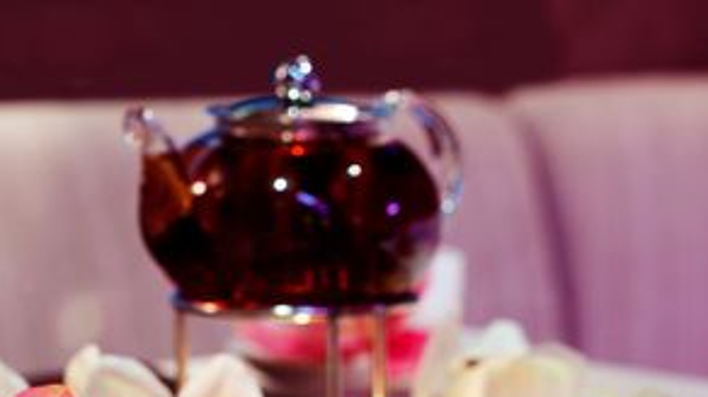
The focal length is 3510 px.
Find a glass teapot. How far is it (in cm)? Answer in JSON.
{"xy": [297, 199], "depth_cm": 160.0}
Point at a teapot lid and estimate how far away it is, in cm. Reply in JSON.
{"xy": [289, 105], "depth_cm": 163.0}
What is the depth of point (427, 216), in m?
1.637
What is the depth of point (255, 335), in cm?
199.8
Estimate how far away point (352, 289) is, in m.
1.625
